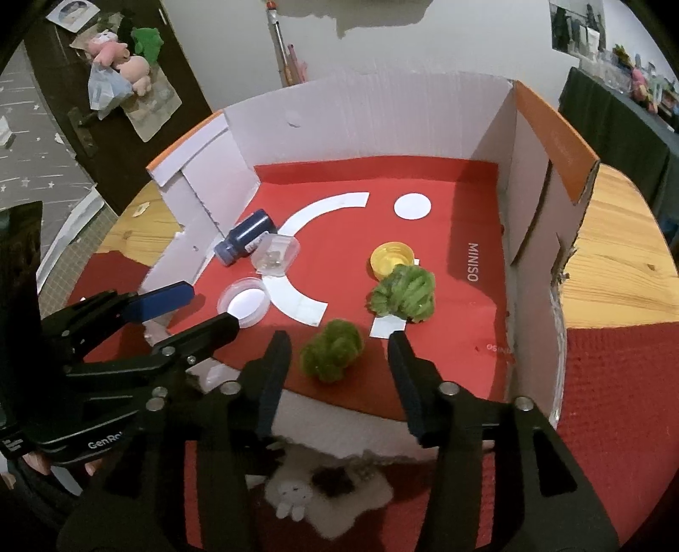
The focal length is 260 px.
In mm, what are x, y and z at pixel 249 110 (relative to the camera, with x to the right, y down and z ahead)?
(-88, -159, 215)

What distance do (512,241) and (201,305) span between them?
256 millimetres

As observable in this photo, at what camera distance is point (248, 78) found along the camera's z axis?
3.340ft

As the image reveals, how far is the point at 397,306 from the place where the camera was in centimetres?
14.9

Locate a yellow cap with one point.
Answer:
[391,259]

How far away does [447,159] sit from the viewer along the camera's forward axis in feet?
0.652

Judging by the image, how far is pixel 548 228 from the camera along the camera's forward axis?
10.4 centimetres

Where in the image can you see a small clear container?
(276, 257)

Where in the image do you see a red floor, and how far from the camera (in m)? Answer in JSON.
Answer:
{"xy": [467, 221], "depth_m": 0.189}

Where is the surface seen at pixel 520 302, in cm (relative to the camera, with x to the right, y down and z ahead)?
(11.6, 2.0, 13.6)

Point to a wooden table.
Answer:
(615, 263)

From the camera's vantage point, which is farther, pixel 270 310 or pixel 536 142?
pixel 270 310

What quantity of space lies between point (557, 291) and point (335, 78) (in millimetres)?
217

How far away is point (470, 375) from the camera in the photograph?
0.120 meters

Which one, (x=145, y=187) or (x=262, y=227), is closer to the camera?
(x=262, y=227)

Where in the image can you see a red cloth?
[615,404]

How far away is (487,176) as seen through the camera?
0.192 metres

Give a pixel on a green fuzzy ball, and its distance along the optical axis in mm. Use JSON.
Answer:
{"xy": [333, 357], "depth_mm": 128}

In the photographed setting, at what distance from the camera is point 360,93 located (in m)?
0.180

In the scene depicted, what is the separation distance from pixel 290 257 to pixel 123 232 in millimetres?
440

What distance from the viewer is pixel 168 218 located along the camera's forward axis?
34.4 cm

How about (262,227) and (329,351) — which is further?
(262,227)

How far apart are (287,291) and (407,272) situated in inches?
3.59
